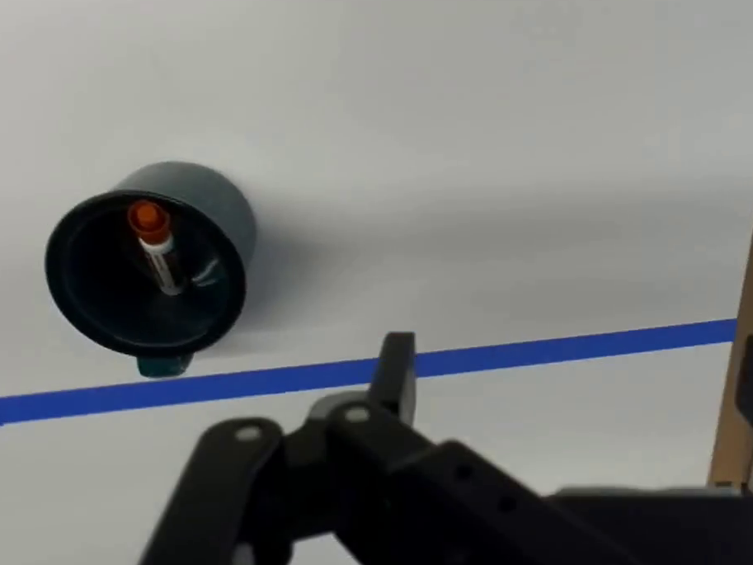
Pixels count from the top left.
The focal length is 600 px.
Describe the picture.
A dark mug with an orange-capped marker inside sits on a white surface beside a strip of blue tape, with a black gripper in the foreground.
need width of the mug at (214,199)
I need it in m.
approx. 0.129 m
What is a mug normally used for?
It is normally used for drinking hot drinks such as coffee or tea.
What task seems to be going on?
A robot gripper seems to be putting a marker into a mug or taking it out.
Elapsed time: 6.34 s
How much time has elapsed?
6.34 s
